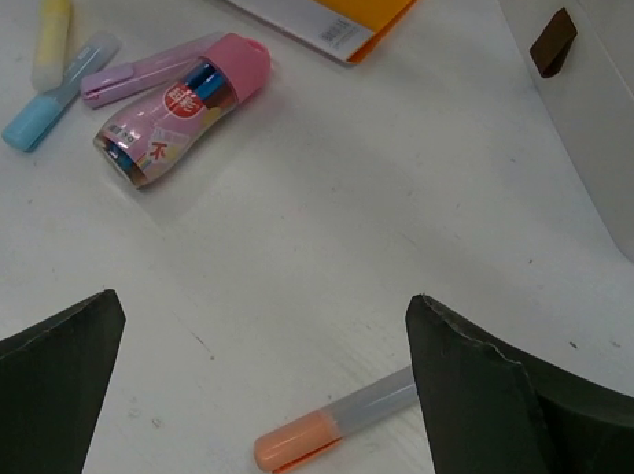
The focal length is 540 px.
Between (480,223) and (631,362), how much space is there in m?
0.11

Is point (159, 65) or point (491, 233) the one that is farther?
point (159, 65)

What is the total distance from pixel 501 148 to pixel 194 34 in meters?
0.25

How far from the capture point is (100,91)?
1.282 ft

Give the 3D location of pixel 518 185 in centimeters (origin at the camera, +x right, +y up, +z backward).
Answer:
(12.3, 3.2, -33.9)

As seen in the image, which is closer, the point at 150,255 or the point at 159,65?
the point at 150,255

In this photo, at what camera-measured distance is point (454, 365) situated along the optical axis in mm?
112

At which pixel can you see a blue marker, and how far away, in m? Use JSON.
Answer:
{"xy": [52, 114], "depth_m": 0.391}

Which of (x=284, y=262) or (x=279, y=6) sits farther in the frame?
(x=279, y=6)

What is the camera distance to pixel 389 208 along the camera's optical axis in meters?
0.34

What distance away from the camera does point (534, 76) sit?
0.37 meters

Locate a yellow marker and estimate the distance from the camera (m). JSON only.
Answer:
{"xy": [52, 32], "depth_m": 0.410}

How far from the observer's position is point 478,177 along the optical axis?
0.34 meters

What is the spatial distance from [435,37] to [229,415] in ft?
0.97

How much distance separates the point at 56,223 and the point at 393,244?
23.0 centimetres

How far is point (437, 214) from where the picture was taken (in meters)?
0.34

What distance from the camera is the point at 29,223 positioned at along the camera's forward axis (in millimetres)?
366

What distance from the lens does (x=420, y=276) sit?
321 millimetres

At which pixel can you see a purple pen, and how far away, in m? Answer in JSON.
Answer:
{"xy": [142, 70], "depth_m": 0.395}

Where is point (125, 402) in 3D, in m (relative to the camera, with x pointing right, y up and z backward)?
(-0.113, -0.097, -0.307)
